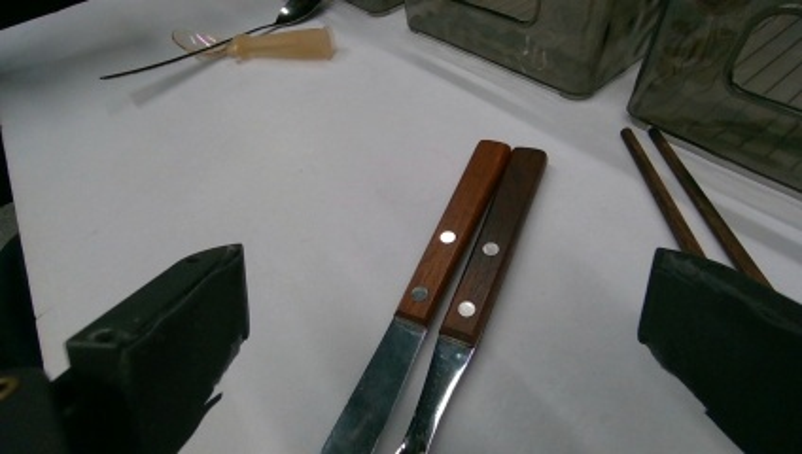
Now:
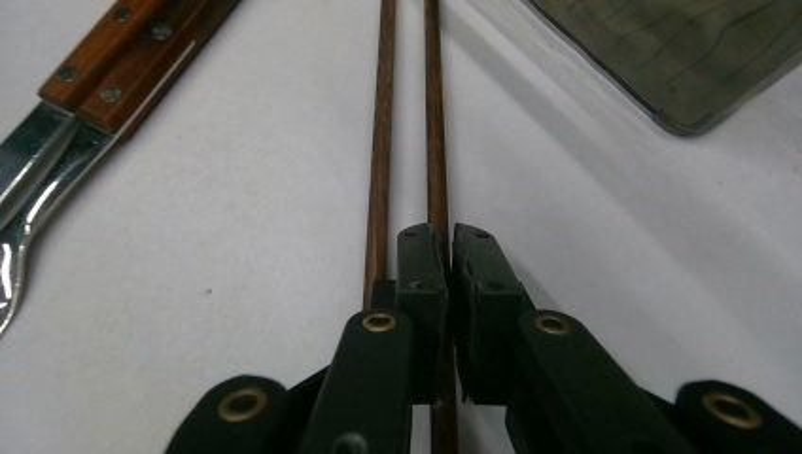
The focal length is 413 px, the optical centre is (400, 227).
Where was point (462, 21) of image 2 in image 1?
[745, 214]
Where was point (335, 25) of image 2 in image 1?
[626, 227]
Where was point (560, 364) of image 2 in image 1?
on the gripper
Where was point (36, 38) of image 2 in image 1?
[358, 260]
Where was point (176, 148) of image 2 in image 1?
[526, 356]
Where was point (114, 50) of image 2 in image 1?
[451, 267]
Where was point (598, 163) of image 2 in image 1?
out of view
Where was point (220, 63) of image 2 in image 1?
[533, 269]
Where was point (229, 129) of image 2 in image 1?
[572, 333]
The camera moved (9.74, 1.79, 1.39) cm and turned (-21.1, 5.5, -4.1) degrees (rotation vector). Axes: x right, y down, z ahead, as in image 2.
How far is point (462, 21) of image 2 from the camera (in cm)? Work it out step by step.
Match in image 1: (745, 214)
Lens distortion: small
Without the rotation = (745, 214) rotated by (21.1, -5.5, 4.1) degrees = (708, 84)
Shift in x = 708 − 462 = 246 px
Pixels from centre = 708 − 400 = 308 px
Depth = (focal length × move right − pixels from centre × move ahead) / shift = (413 × 9.74 − 308 × 1.39) / 246 = (4022.62 − 428.12) / 246 = 3594.5 / 246 = 14.6 cm
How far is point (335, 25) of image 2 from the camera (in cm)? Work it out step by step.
Match in image 1: (626, 227)
Lens distortion: small
Without the rotation = (626, 227) rotated by (21.1, -5.5, 4.1) degrees = (594, 87)
Shift in x = 594 − 335 = 259 px
Pixels from centre = 594 − 400 = 194 px
Depth = (focal length × move right − pixels from centre × move ahead) / shift = (413 × 9.74 − 194 × 1.39) / 259 = (4022.62 − 269.66) / 259 = 3752.96 / 259 = 14.5 cm
